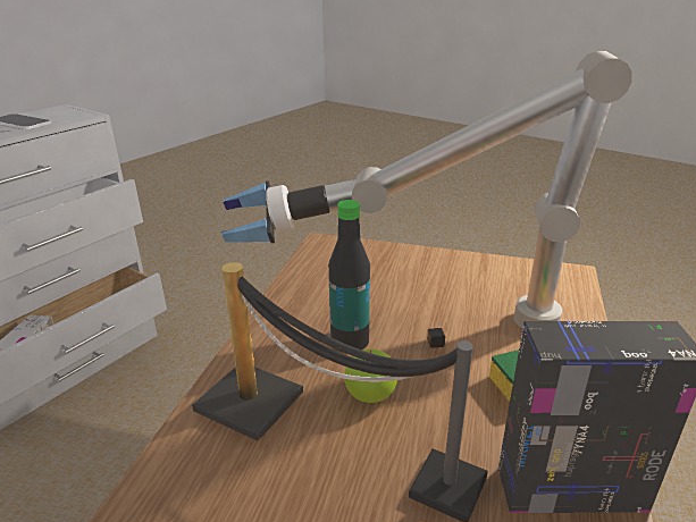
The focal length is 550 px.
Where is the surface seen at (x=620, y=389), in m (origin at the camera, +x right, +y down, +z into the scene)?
(0.254, 0.120, 0.502)

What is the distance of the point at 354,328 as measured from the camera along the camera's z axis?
0.812 meters

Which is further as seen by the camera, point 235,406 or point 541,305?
point 541,305

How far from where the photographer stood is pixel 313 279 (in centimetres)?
102.0

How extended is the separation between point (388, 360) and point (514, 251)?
6.345 ft

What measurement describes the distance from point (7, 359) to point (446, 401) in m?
1.143

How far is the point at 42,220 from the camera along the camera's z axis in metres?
1.370

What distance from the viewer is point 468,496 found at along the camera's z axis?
0.594m

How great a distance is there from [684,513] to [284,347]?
1156mm

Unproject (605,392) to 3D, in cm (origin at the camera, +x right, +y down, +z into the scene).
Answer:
(24.1, 12.2, 50.4)

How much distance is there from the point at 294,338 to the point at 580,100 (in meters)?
0.476

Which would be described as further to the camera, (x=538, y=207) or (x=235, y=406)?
(x=538, y=207)

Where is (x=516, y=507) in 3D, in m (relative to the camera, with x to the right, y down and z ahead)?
(0.181, 0.265, 0.586)

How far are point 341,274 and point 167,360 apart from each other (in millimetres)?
1188

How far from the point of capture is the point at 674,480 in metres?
1.335

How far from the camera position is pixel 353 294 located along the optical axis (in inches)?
30.81

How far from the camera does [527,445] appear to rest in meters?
0.540

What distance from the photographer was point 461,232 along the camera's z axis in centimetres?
254.8

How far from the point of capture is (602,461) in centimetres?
54.9

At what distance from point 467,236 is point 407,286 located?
158.2cm
